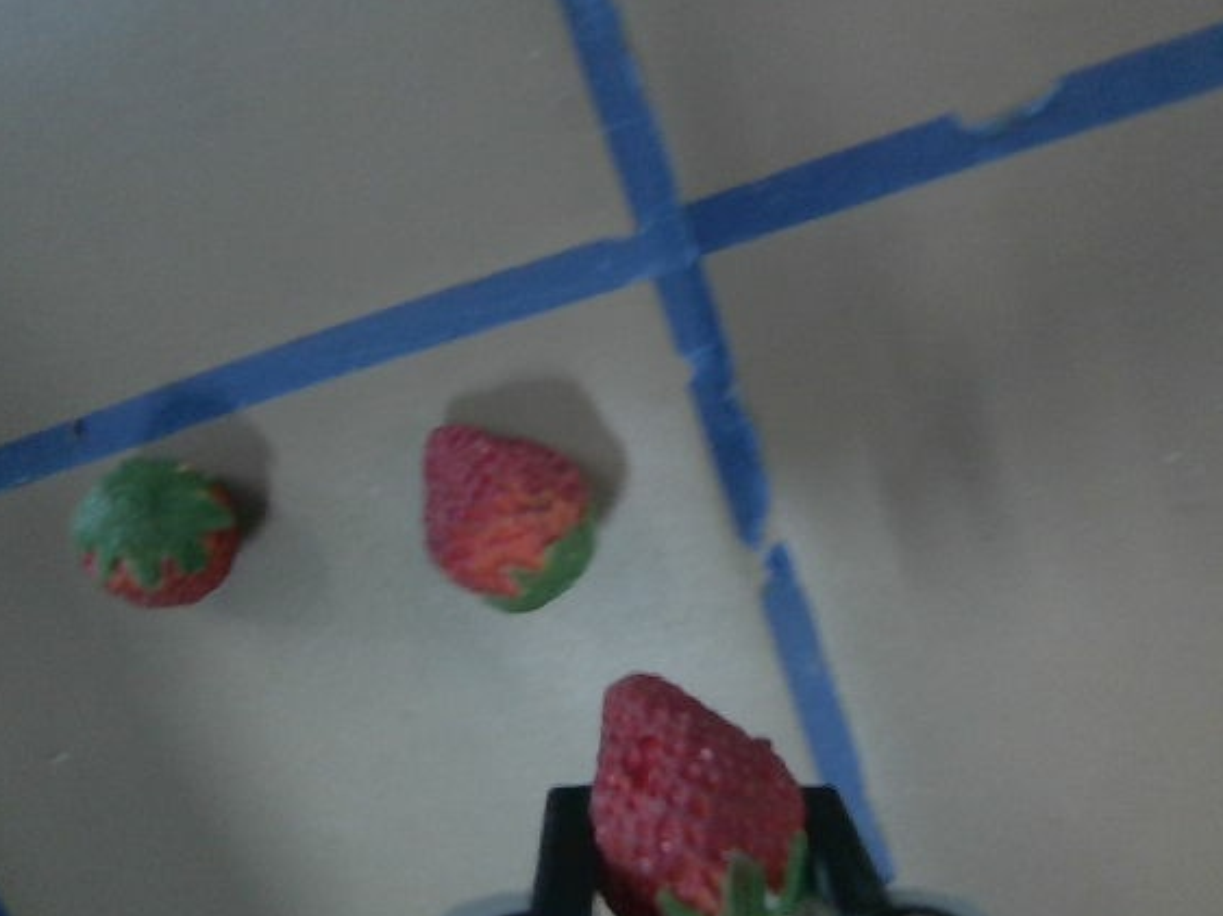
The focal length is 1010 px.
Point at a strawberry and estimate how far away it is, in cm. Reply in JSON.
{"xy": [697, 814], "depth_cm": 12.6}
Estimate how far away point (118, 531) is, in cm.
19.5
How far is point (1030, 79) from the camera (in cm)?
16.7
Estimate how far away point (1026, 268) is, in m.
0.177
